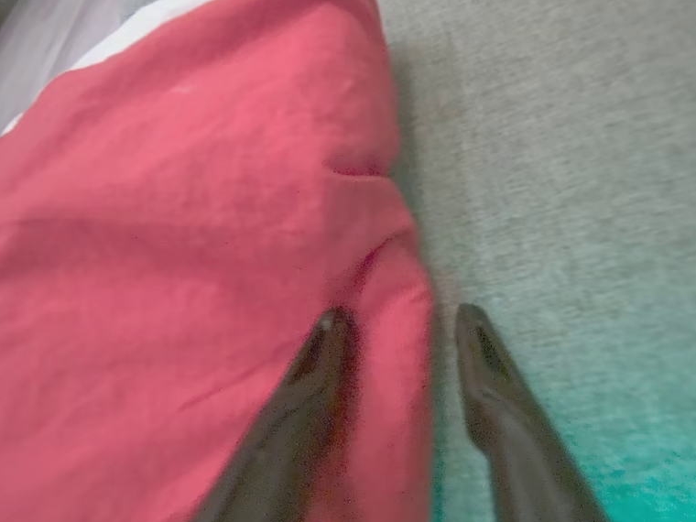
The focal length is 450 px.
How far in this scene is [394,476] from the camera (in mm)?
87

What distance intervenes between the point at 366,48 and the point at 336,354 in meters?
0.081

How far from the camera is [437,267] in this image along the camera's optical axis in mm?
109

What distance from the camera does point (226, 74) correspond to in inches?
4.89

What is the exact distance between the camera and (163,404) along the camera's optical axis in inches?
3.99

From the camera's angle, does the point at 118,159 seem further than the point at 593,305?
Yes

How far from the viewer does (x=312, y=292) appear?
10.3 centimetres

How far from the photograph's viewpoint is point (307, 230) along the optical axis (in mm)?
99

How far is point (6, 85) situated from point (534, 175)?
7.503 ft

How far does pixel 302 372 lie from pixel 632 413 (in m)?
0.063

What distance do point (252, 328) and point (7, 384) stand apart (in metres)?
0.060

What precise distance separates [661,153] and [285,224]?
0.086 metres

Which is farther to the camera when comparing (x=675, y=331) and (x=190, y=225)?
(x=190, y=225)

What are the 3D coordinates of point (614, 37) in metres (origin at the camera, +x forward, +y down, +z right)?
(0.115, -0.060, 0.071)

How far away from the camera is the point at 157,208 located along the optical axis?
0.361ft

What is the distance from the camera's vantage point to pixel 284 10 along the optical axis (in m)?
0.124

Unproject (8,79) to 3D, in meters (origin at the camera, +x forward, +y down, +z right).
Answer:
(1.868, -0.699, -1.302)

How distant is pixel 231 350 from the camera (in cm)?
10.4

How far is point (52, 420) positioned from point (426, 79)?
0.437ft

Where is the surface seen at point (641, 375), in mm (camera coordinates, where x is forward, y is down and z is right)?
(79, 22, 56)
